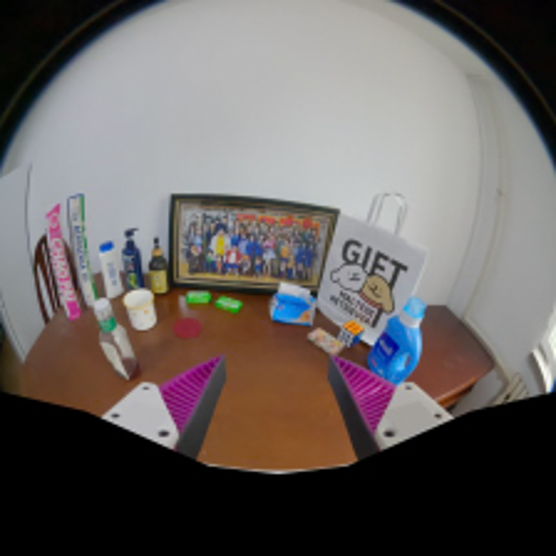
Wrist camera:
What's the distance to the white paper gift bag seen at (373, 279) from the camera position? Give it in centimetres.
I'd say 58.0 cm.

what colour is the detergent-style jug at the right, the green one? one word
Blue

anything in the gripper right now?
No, it's empty

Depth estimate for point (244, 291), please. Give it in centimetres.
79.0 cm from the camera.

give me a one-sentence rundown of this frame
An open two-jaw gripper faces a brown wooden table holding bottles, small packets, a framed group picture and a white gift bag against a plain wall.

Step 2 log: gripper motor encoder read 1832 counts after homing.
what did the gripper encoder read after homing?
1832 counts

